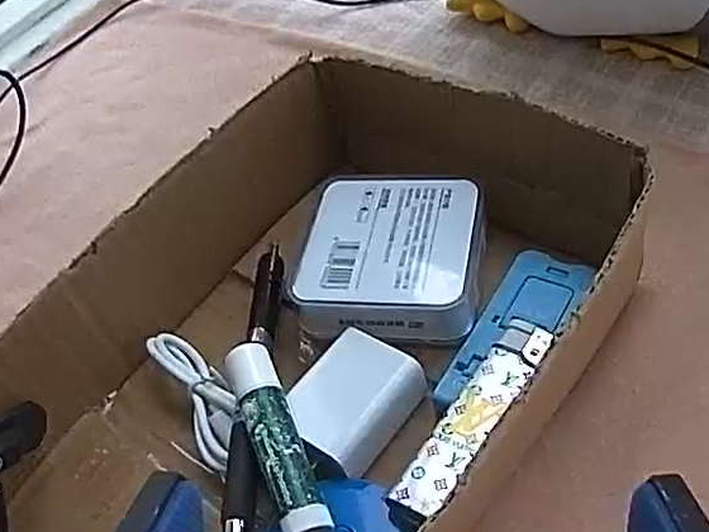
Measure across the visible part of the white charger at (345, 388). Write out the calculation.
True size ≈ 3.7 cm
Opposite edges: (317, 362), (394, 433)
Size in the image = sqrt((394 - 317)^2 + (433 - 362)^2) = 105 px
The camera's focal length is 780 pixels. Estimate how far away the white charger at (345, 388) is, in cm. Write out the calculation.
Distance = focal length * true size / size in the image = 780 * 3.7 / 105 = 27.5 cm
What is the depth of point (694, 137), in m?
0.363
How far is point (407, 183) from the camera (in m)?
0.319
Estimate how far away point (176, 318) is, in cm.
32.7
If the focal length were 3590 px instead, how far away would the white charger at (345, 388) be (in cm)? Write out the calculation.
Distance = focal length * true size / size in the image = 3590 * 3.7 / 105 = 126.5 cm
